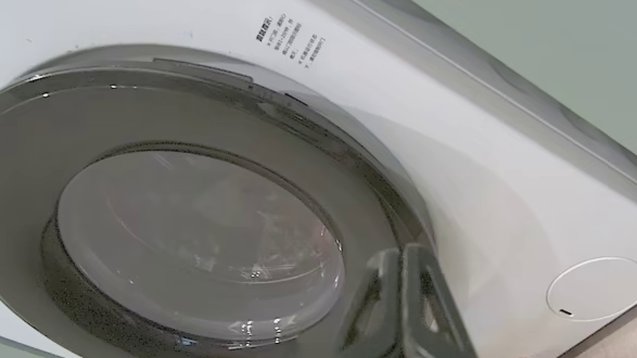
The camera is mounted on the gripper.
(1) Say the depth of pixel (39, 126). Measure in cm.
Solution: 45.9
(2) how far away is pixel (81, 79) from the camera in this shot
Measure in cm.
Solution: 41.4
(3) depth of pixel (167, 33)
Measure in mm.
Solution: 414
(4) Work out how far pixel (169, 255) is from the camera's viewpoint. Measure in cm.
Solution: 62.3
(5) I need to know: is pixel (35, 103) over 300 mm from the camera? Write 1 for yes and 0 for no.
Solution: 1
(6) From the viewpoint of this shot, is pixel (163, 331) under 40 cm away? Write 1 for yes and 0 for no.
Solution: 0
